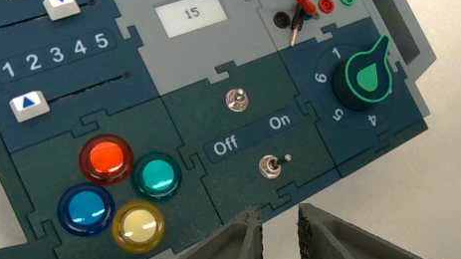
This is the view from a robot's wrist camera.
If I put my fingers on the right side of the green pointer knob, from the camera's view, are they between the green pointer knob and the top switch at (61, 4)? Answer: No
For someone facing the camera, would it be right to tell them the green pointer knob is on their right compared to the top switch? Answer: No
After a quarter turn clockwise of the image, which of the green pointer knob or the top switch lies closer to the right edge? Answer: The top switch
